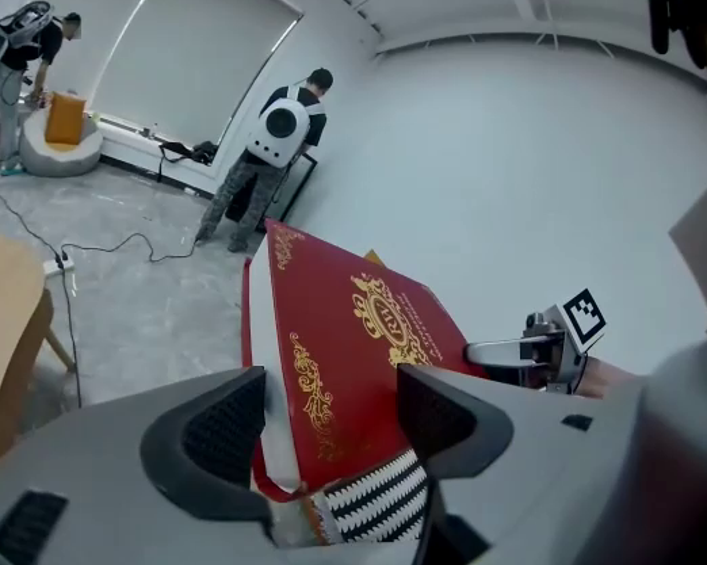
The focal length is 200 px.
**Camera distance of the book at 351,352 in m? No need to be exact. Reply in plain English.**
It's about 0.1 m away.

**Report the depth value at the person at 259,183. (Unit: m) No need to be exact. Reply in plain English.**
I'd estimate 1.3 m.

**Is point 232,172 out past 2 m from the camera? Write 1 for yes and 0 for no.**
0

**How far from the camera would you say point 230,275 is in m? No need to be exact. Reply in plain English.**
About 1.3 m from the camera.

